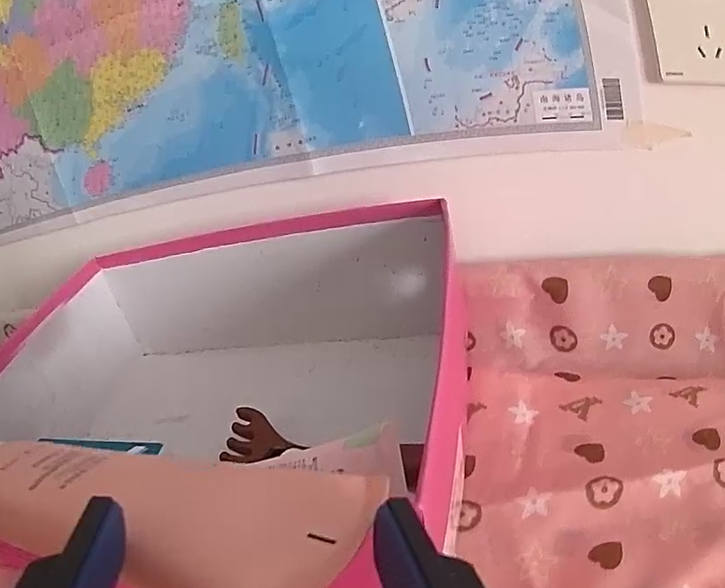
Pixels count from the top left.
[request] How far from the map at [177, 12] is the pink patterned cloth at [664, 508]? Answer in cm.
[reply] Approximately 44.2 cm.
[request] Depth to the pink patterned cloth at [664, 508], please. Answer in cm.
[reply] Approximately 23.7 cm.
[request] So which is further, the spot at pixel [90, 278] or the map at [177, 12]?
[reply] The spot at pixel [90, 278].
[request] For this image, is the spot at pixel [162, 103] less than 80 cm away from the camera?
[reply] Yes.
